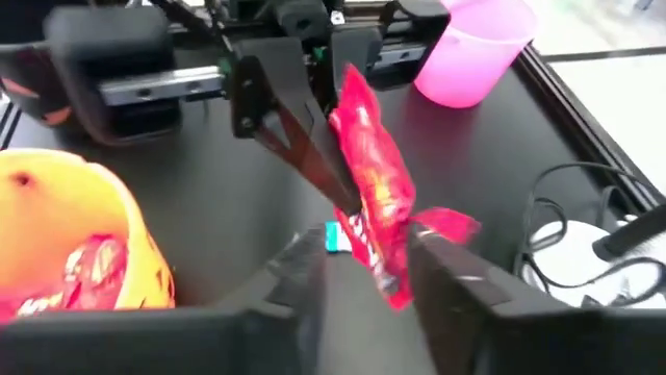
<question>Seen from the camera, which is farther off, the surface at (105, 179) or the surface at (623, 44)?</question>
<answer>surface at (623, 44)</answer>
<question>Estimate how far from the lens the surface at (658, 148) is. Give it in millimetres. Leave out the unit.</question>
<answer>1680</answer>
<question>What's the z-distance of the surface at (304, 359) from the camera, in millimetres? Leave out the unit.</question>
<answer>67</answer>
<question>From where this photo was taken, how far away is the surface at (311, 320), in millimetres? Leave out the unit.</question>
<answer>74</answer>
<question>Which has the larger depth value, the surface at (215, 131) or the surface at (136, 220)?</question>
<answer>surface at (215, 131)</answer>
